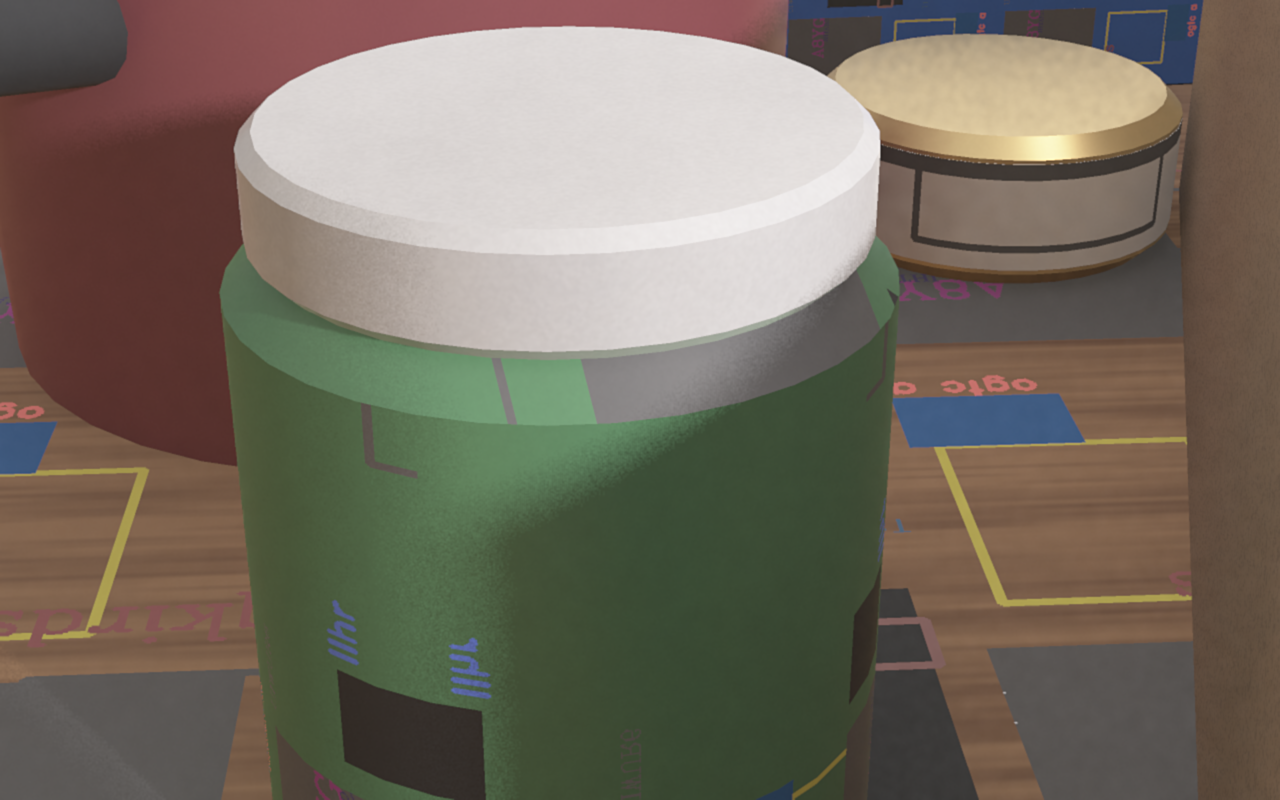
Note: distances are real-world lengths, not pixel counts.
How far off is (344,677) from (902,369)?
0.20 meters

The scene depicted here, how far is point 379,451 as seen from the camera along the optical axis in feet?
0.71

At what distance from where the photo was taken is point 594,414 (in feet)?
0.69

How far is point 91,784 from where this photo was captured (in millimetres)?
291

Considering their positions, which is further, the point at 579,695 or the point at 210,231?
the point at 210,231

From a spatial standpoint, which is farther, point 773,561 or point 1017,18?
point 1017,18

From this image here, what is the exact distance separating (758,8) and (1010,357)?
0.308ft

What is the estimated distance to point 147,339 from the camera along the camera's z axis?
1.214 ft

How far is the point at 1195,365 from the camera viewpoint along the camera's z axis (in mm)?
383

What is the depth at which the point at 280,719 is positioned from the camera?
0.25 meters

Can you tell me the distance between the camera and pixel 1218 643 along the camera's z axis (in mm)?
282

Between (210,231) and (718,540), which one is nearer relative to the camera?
(718,540)

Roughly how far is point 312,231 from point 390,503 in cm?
3.1

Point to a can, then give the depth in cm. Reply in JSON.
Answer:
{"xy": [1016, 155], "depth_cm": 43.5}

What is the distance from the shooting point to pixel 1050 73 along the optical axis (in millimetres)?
476

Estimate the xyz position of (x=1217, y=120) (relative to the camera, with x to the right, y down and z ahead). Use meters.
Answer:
(0.113, -0.055, 0.392)

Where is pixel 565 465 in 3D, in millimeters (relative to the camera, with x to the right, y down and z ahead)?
(-8, 7, 212)

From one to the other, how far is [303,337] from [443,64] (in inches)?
1.98
